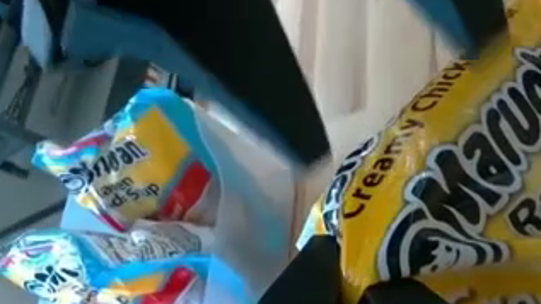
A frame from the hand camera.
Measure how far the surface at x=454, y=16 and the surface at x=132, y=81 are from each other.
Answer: My estimate is 301.2 cm.
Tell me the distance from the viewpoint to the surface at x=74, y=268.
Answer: The depth is 28.9 cm.
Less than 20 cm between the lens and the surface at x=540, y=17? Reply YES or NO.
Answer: YES
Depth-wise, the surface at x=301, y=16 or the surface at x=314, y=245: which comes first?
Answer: The nearer one is the surface at x=314, y=245.
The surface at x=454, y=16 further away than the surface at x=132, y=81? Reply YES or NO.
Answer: NO
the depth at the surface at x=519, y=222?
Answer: Roughly 10.0 cm from the viewpoint.
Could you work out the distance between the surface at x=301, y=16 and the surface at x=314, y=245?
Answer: Best guess: 32.6 cm.
